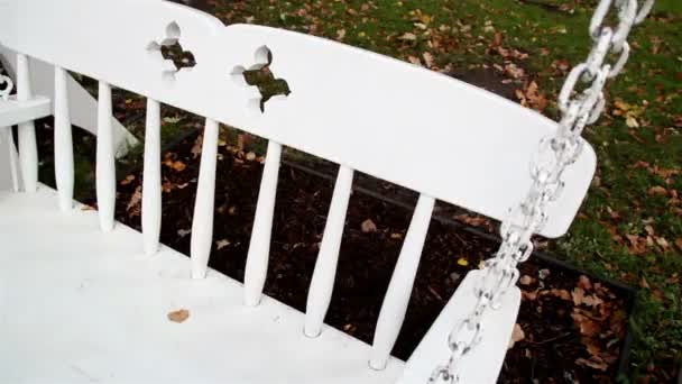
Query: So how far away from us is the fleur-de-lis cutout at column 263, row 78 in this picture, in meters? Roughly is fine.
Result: 1.15
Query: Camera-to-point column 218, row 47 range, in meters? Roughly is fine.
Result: 0.57
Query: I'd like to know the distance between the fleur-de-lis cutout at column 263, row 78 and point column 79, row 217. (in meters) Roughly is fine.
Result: 0.53
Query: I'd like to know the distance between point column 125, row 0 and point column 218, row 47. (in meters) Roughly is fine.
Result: 0.08
